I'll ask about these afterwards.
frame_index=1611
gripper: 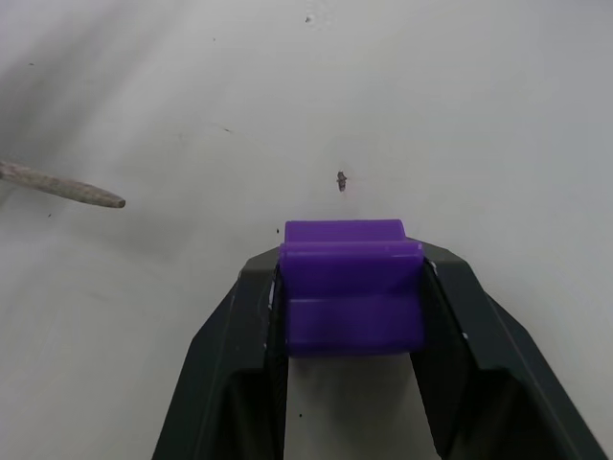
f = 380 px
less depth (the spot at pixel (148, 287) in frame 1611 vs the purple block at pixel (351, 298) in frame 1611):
the purple block at pixel (351, 298) in frame 1611
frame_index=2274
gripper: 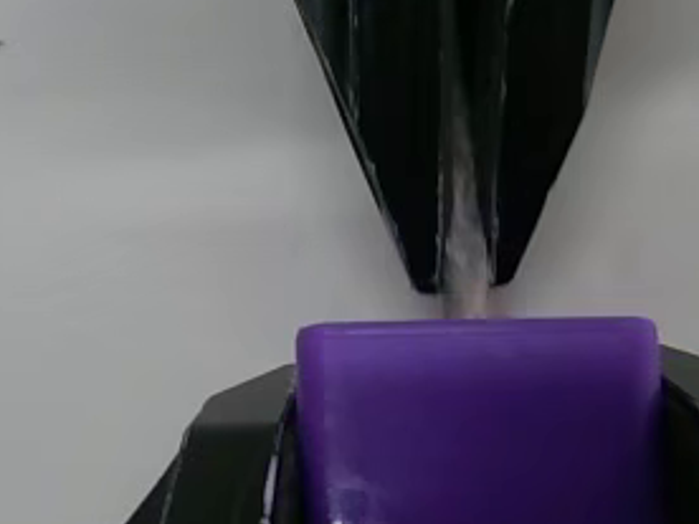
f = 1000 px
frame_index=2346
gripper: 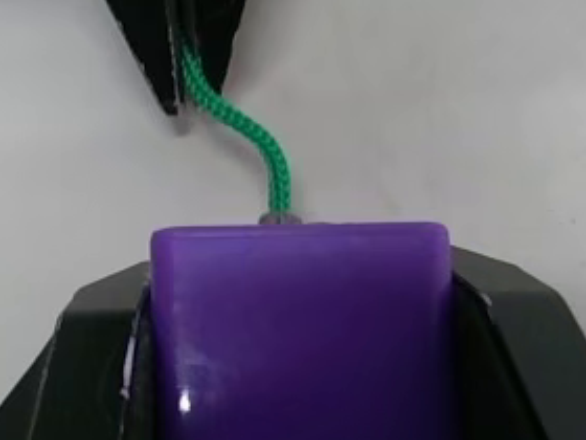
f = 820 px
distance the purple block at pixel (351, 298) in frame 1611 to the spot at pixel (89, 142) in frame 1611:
4.3 inches
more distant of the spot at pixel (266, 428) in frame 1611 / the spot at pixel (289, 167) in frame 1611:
the spot at pixel (289, 167) in frame 1611
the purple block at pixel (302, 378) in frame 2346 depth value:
3.0 inches
